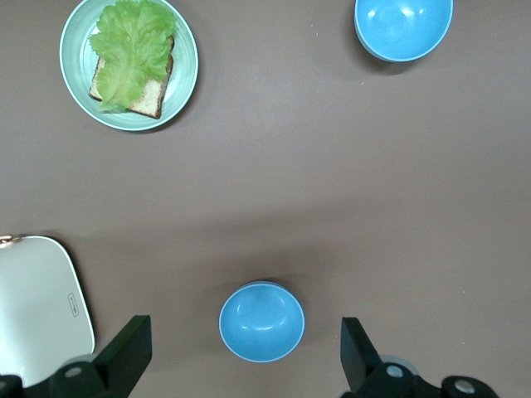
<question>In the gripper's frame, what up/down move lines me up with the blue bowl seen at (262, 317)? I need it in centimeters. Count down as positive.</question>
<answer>16</answer>
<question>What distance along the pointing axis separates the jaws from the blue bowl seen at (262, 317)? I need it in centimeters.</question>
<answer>37</answer>
